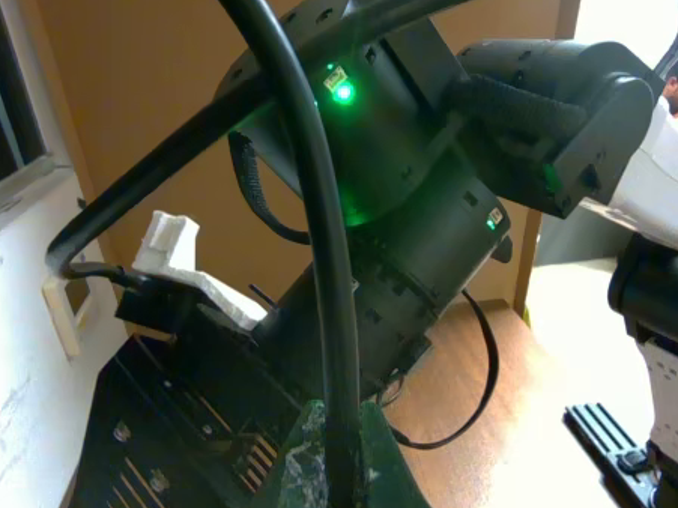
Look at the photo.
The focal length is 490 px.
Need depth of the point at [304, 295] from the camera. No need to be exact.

18 centimetres

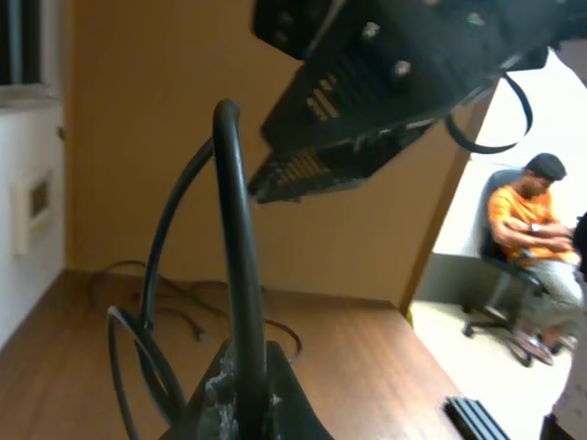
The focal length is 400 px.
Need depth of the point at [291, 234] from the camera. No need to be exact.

93 centimetres

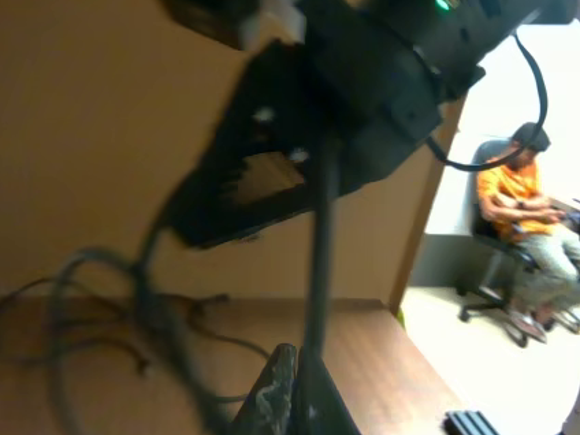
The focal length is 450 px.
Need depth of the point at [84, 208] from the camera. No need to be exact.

77 centimetres

